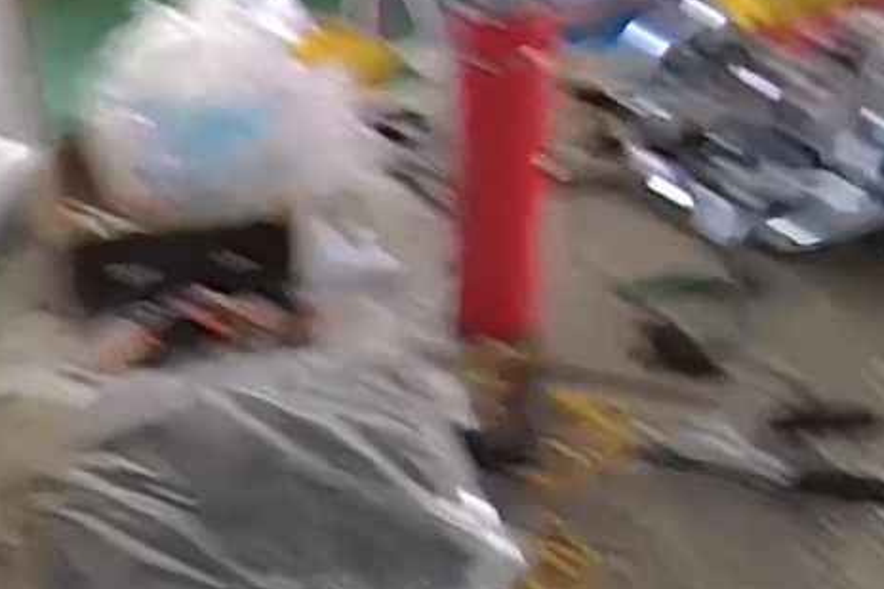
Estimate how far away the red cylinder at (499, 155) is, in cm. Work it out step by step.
Endpoints: (505, 13), (505, 343)
Physical span: about 22.3 cm
Apparent span = 343 - 13 = 330 px
Focal length: about 1140 px
Distance = focal length * physical span / apparent span = 1140 * 22.3 / 330 = 77.0 cm
